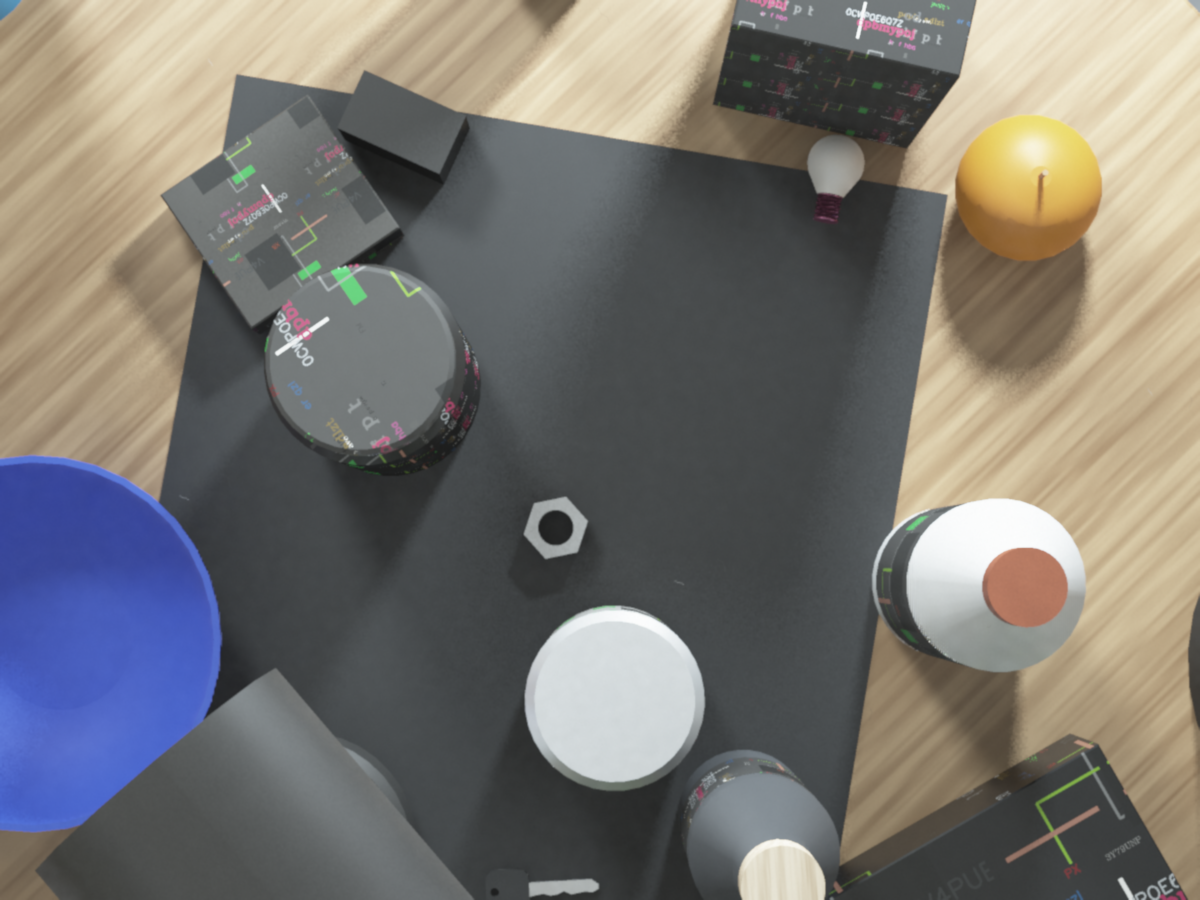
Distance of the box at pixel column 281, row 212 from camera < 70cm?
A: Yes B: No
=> B
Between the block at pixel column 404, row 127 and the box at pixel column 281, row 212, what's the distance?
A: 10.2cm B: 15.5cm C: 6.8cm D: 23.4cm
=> C
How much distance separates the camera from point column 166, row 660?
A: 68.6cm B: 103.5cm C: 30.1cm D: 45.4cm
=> B
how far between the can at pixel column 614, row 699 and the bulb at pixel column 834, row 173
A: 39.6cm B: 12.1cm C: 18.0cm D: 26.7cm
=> D
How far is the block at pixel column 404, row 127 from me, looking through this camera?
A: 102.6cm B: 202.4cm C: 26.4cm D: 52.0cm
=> A
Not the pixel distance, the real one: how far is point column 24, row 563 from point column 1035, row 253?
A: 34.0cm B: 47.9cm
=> B
